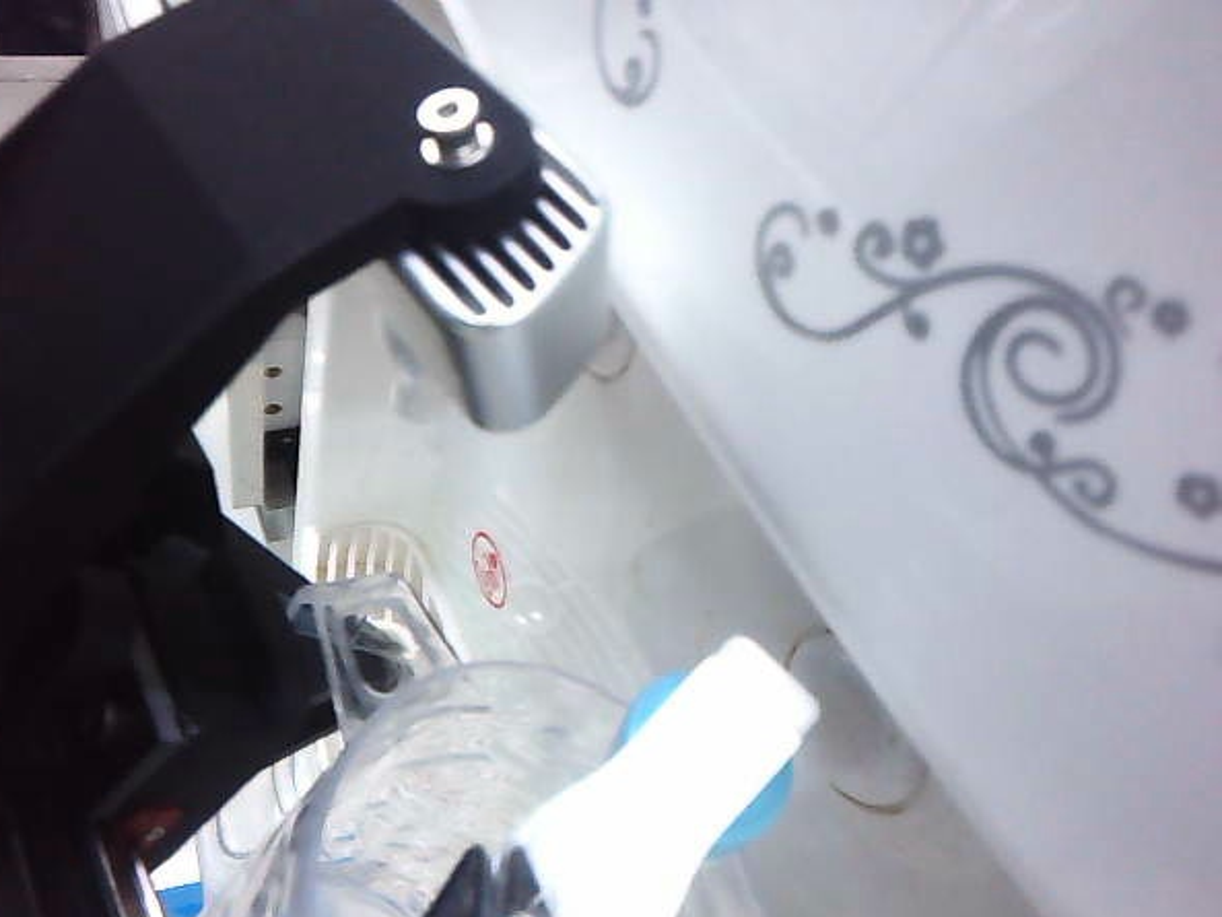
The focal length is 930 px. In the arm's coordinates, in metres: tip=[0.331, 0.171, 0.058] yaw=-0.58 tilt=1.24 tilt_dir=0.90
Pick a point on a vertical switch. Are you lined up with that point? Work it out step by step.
Vertical switch: at (676, 792)
Going straight down, the gripper lands at: (487, 856)
Offset right in the image ≈ 0.020 m
Offset up in the image ≈ 0.007 m
Image right, in the arm's axes = (cos(yaw), sin(yaw)) = (cos(-0.58), sin(-0.58)) = (0.836, -0.548)
Image up, in the arm's axes = (-sin(yaw), cos(yaw)) = (0.548, 0.836)
Move = offset right · image right + offset up · image up = 0.020 · (0.836, -0.548) + 0.007 · (0.548, 0.836) = (0.021, -0.005) m
Target = tip + move = (0.331, 0.171) + (0.021, -0.005) = (0.352, 0.166) m
Length of the move = √(0.021² + (-0.005)²) = 0.022 m
Lined up (within 0.02 m)? 0.022 ≥ 0.02, so no
